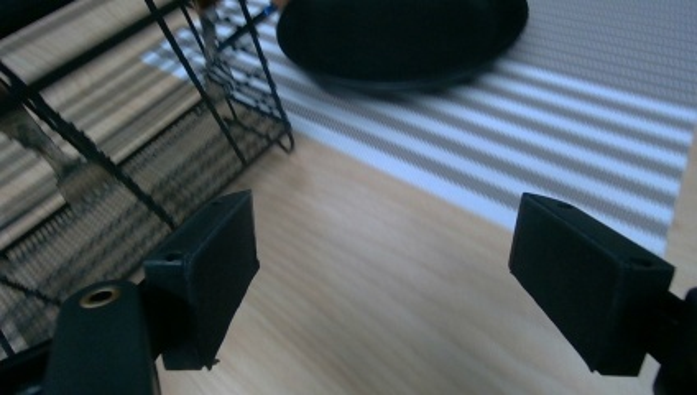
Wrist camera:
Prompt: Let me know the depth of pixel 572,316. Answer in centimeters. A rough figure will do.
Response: The camera is 8 centimeters from pixel 572,316.

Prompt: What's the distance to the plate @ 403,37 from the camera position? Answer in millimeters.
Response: I'd estimate 315 millimeters.

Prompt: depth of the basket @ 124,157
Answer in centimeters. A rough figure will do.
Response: 28 centimeters.

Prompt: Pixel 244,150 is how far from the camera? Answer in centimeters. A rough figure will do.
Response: Estimated at 27 centimeters.

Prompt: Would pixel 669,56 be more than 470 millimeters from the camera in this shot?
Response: nope

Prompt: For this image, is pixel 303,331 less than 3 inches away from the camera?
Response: nope

